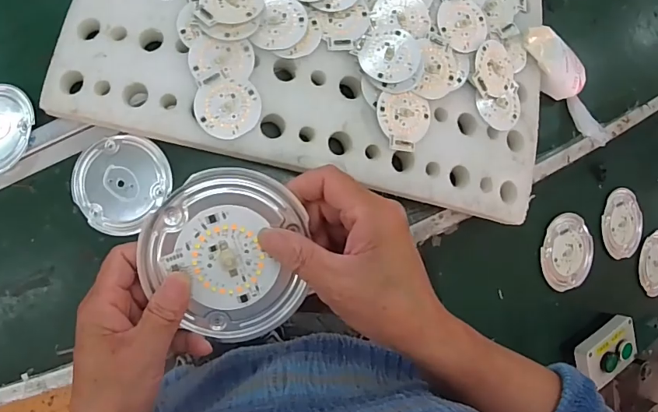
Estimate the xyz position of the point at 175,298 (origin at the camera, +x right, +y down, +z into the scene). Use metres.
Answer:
(-0.089, 0.055, 0.268)

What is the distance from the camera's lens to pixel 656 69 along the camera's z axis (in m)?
0.674

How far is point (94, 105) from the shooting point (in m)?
0.429

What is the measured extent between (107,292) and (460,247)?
0.458m

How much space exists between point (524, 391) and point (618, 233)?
0.512 metres

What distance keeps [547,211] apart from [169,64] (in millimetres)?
532

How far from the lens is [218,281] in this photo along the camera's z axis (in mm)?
288

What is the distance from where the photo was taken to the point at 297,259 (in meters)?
0.280

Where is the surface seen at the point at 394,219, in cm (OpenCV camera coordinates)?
(3.8, 0.8, 27.4)

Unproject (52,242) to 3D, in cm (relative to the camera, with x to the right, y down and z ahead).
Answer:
(-29.8, 4.1, 45.6)

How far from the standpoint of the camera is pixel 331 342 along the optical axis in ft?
1.162

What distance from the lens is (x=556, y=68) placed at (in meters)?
0.558

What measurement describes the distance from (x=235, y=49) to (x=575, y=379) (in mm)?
426

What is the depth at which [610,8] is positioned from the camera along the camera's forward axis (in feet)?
2.151

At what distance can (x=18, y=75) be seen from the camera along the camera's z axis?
0.439 meters

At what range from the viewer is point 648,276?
696 mm
